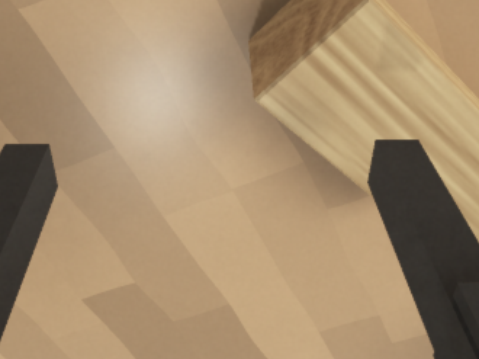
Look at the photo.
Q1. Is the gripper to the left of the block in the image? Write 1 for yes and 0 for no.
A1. 1

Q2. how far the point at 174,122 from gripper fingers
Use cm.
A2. 9.0 cm

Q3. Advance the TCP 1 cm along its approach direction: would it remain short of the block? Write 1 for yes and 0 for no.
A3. 1

